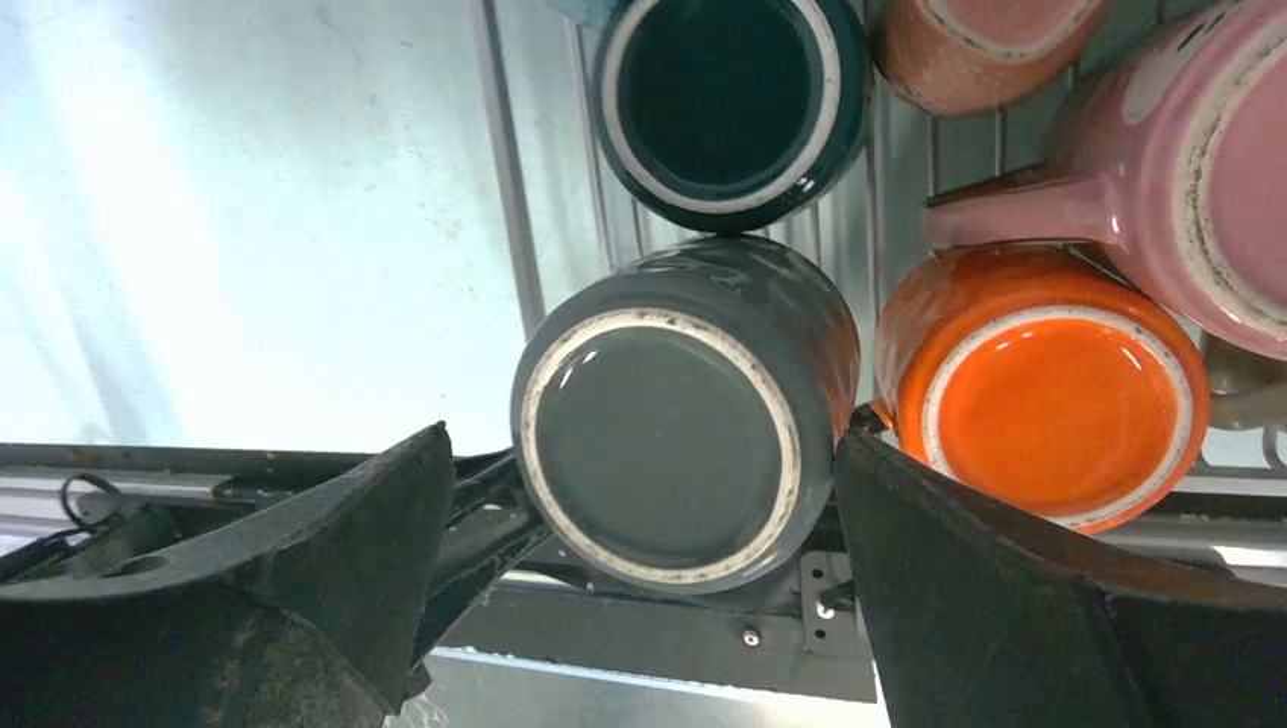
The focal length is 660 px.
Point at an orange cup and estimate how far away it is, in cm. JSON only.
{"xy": [1043, 375], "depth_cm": 18.4}
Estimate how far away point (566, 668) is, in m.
0.447
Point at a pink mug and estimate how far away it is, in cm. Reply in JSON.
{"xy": [1160, 178], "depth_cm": 13.8}
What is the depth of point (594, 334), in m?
0.153
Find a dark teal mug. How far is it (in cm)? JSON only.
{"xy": [730, 87], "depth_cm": 18.5}
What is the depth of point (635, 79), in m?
0.192
